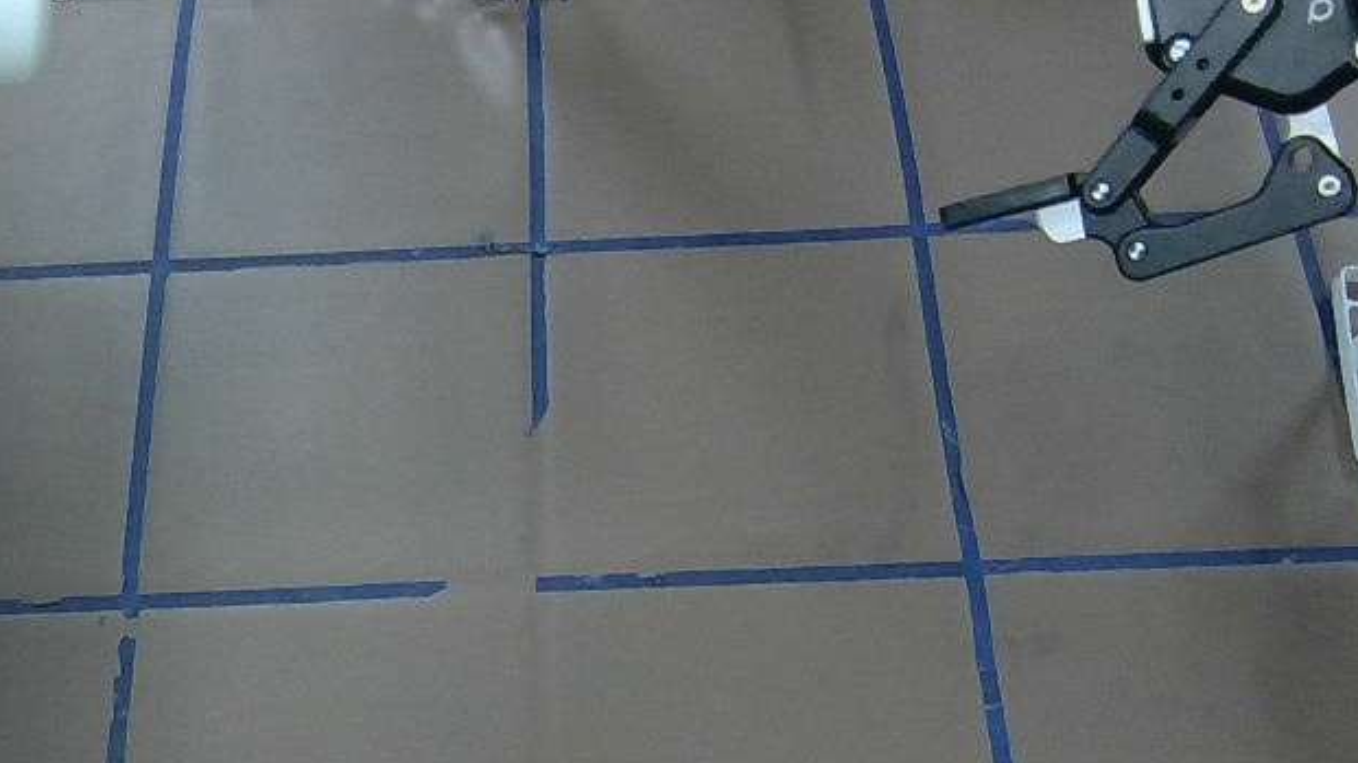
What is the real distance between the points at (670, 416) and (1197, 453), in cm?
30.9
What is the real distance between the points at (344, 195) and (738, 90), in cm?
27.4
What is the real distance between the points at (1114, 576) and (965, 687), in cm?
11.3
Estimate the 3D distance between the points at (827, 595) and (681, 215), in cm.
28.4
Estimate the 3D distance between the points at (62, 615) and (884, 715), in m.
0.47
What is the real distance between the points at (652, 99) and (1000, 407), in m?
0.32
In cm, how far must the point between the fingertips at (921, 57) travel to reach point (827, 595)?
45.6
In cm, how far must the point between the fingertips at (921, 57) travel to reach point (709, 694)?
45.9
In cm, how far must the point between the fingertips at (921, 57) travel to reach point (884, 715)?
46.1
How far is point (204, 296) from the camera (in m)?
0.98
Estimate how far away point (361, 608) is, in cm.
88.1
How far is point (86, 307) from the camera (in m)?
0.98
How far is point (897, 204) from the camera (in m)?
0.98
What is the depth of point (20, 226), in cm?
100.9
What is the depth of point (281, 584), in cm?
89.3
